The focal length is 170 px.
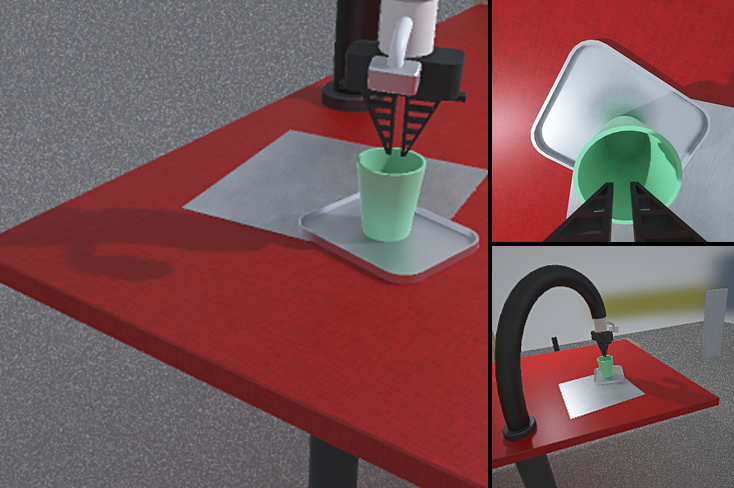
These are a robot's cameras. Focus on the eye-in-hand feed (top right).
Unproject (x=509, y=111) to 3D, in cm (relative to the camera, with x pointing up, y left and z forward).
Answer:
(1.0, 10.8, 18.9)

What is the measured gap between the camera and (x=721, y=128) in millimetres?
185

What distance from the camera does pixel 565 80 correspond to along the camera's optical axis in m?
0.176

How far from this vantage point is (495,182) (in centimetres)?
21.0

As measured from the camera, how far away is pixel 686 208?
0.210 metres

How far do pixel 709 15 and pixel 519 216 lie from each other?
31.0 cm

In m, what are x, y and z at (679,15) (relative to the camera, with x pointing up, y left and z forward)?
(0.103, -0.065, 0.161)

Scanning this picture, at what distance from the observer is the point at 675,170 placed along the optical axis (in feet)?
0.361

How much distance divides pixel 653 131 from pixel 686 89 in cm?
10.2

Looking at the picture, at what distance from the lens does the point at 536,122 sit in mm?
180

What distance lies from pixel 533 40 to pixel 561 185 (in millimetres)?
159

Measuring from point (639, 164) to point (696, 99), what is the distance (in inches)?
3.67

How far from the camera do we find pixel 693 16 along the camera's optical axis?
0.528 ft

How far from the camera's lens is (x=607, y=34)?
0.168 m

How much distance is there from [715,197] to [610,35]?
0.748ft

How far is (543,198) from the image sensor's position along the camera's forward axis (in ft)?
0.698

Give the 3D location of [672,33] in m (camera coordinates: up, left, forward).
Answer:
(0.087, -0.060, 0.165)
